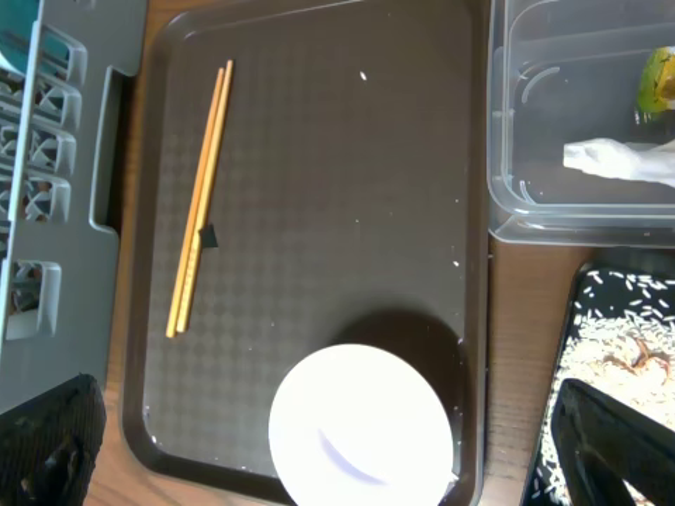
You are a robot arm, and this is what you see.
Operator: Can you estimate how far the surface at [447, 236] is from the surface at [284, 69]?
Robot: 7.7 inches
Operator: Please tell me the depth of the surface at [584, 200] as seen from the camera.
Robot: 11.7 inches
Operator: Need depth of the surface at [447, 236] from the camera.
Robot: 12.8 inches
